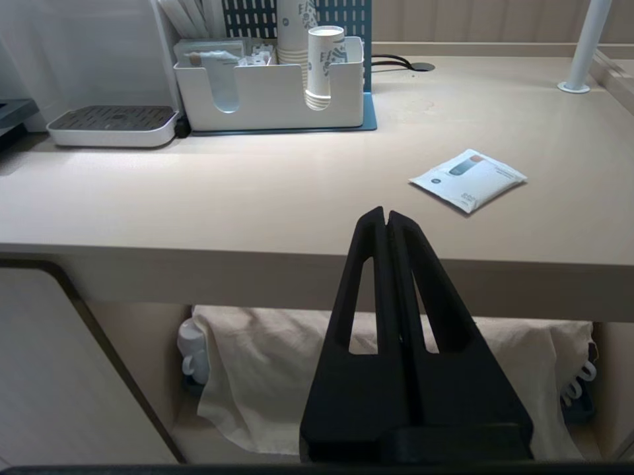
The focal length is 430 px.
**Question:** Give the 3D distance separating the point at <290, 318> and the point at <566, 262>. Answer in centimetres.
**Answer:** approx. 48.9 cm

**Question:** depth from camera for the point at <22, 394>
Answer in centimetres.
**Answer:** approx. 74.2 cm

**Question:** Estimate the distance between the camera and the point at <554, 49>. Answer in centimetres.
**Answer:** approx. 89.9 cm

